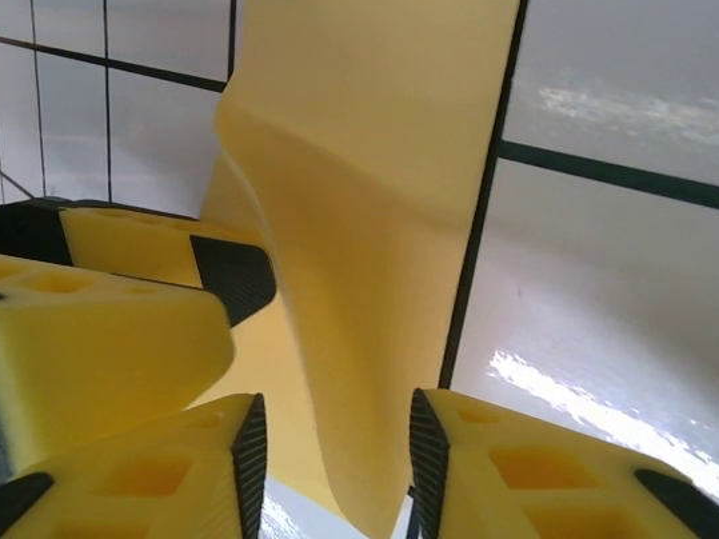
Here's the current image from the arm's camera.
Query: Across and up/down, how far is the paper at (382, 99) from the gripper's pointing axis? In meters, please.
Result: right by 0.012 meters / up by 0.041 meters
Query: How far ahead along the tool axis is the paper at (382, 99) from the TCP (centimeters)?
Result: 6.8 centimeters
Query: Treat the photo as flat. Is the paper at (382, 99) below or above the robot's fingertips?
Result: above
